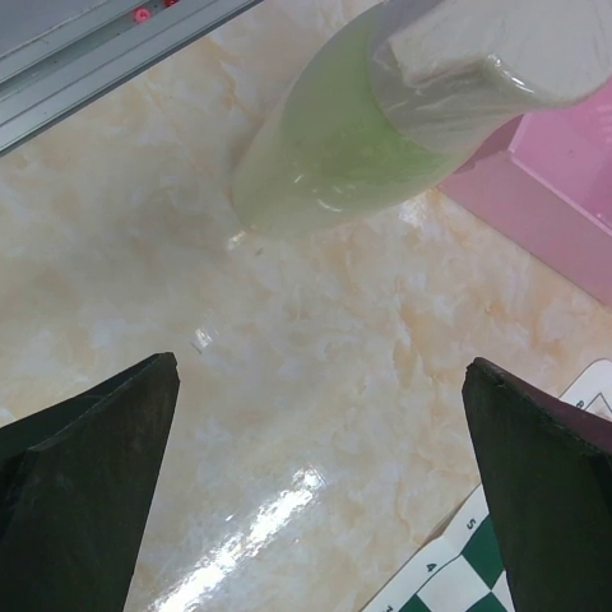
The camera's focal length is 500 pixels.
TCP to the pink box at (601, 185) along tool axis (centimetres):
20
end effector lateral offset to the pink box at (601, 185) (centimetres):
19 right
